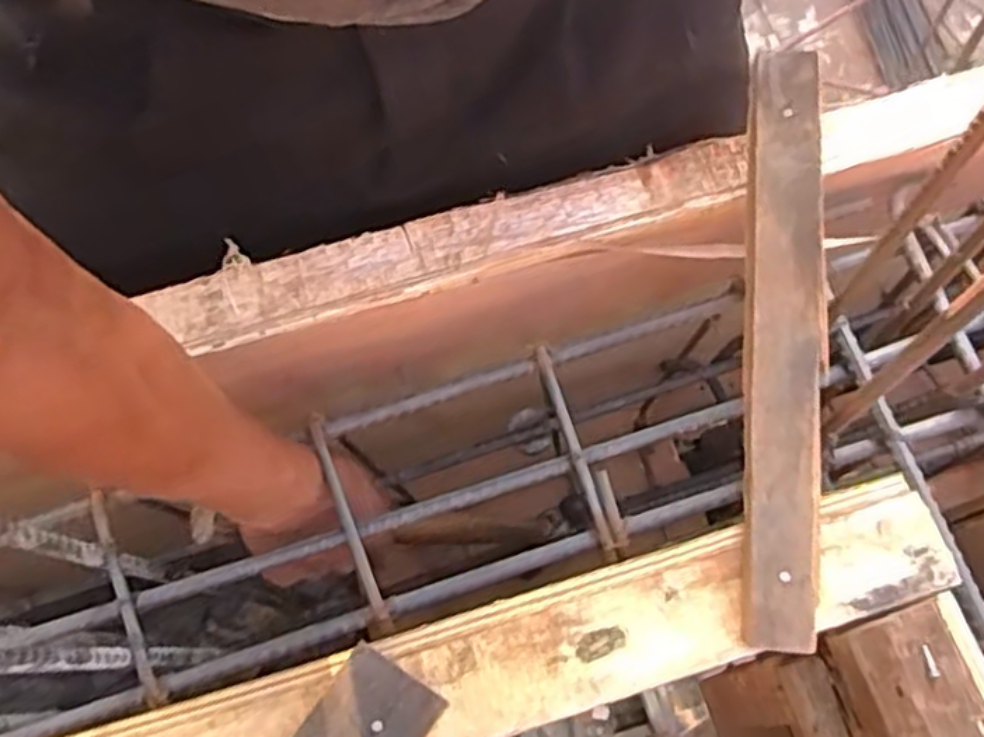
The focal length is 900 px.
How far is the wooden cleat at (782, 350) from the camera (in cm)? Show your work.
Endpoints: (786, 49), (782, 655)
Real size ≈ 34.4 cm
Size in pixels = √((786 - 782)² + (655 - 49)²) = 606 px
Distance = focal length × real size / size in pixels = 900 × 34.4 / 606 = 51.1 cm
